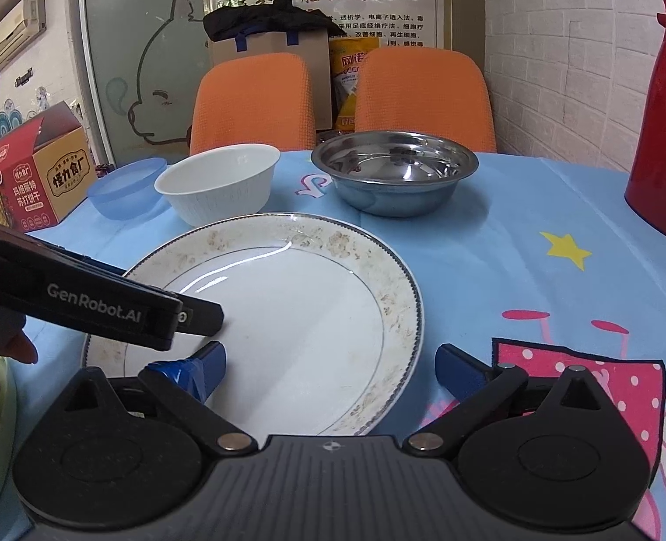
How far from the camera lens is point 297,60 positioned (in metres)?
0.704

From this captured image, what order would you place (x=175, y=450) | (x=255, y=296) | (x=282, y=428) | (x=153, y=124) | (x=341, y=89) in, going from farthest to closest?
(x=153, y=124), (x=341, y=89), (x=255, y=296), (x=282, y=428), (x=175, y=450)

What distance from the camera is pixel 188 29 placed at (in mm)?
1026

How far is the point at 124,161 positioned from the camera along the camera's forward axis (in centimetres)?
143.5

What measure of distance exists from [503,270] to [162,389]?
8.28 inches

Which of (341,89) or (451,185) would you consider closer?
(451,185)

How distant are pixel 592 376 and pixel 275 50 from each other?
1.174m

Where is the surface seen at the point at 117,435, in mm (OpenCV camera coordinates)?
(-43, 33, 49)

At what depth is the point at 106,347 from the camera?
13.0 cm

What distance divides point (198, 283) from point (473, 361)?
16.8cm

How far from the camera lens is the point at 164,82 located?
1.186 meters

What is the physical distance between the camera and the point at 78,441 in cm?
4.3

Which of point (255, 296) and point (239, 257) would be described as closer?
point (255, 296)

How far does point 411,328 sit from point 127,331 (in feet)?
0.363

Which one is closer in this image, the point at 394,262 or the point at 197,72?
the point at 394,262

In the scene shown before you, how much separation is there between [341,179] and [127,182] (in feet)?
0.928

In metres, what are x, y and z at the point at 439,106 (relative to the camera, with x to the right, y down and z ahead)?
(0.275, -0.426, 0.740)

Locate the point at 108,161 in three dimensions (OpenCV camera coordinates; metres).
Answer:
(-1.251, -0.604, 1.435)

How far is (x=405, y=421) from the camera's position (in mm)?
127

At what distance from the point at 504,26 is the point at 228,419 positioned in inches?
48.42

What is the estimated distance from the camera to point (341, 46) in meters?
0.981

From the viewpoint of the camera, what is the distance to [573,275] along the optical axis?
0.192m

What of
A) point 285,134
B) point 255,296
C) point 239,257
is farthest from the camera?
point 285,134
